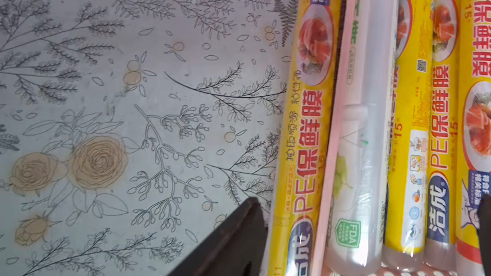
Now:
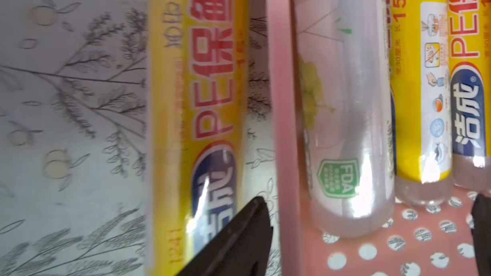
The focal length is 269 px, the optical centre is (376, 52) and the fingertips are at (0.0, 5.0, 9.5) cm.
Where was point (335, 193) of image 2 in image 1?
[344, 242]
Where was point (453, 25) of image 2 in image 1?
[433, 144]
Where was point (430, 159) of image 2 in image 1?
[407, 234]
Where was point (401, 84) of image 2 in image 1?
[394, 178]
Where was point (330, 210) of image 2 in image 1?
[339, 255]
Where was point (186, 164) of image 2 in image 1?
[287, 227]
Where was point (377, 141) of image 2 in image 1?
[374, 212]
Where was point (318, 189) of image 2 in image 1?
[334, 238]
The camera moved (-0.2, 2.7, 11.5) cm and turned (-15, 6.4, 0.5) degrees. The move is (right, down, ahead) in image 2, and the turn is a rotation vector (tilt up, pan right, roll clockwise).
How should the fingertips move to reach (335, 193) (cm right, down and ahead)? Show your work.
In image 1: (344, 242)
Lens distortion: small, but non-square pixels can throw off triangulation
Depth: about 12.7 cm
Right of the camera: about -1.9 cm
Down from the camera: about 6.2 cm
Offset = (right, down, depth) - fingertips = (-1.9, 6.2, 12.7) - (0.0, 5.0, 9.5) = (-1.9, 1.2, 3.2) cm
Would closing now pinch that exact spot? no
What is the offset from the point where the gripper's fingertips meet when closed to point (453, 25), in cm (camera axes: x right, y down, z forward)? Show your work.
In image 1: (433, 144)
Lens distortion: small, but non-square pixels can throw off triangulation
Depth: about 15.6 cm
Right of the camera = (x - centre x) * depth / focal length = (453 - 376) * 15.6 / 269 = 4.5 cm
Down from the camera = (y - centre y) * depth / focal length = (25 - 52) * 15.6 / 269 = -1.6 cm
Offset = (right, down, depth) - fingertips = (4.5, -1.6, 15.6) - (0.0, 5.0, 9.5) = (4.5, -6.6, 6.1) cm
Would closing now pinch that exact spot? no
